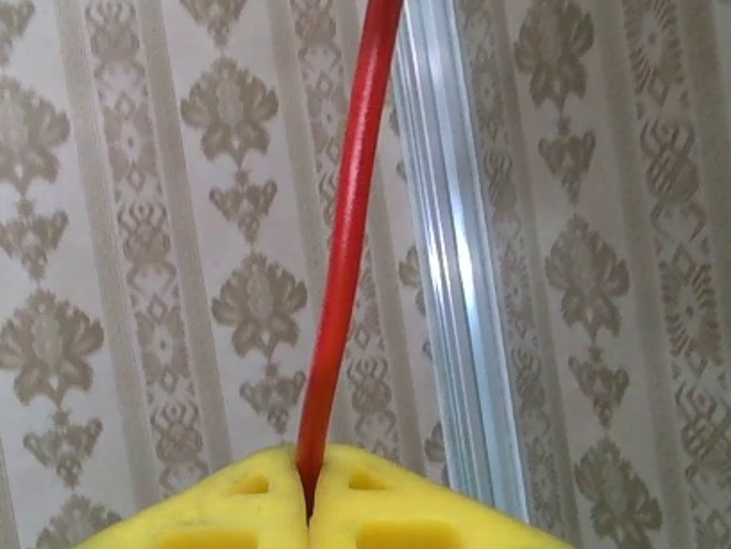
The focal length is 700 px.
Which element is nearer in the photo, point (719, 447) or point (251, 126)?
point (719, 447)

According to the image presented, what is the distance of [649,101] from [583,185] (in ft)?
0.217

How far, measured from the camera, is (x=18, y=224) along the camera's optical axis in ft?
1.364

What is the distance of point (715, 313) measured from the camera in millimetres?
348

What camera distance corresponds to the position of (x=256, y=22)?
0.468 meters

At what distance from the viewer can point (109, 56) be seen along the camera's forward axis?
16.96 inches

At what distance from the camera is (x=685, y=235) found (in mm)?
354

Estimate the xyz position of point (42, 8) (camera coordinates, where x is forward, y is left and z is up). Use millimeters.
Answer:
(412, 205, 168)

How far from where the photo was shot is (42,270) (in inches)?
16.66

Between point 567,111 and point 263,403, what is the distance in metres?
0.273

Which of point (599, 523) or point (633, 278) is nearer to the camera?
point (633, 278)

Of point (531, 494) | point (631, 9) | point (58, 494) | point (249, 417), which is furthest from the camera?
point (531, 494)

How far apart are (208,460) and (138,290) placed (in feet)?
0.410

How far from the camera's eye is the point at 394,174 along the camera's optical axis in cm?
51.7

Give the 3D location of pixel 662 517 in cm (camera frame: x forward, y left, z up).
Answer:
(40.9, -16.1, -13.2)

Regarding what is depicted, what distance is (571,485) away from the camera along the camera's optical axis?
0.479m

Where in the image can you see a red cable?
(349,202)

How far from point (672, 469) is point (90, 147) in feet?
1.271
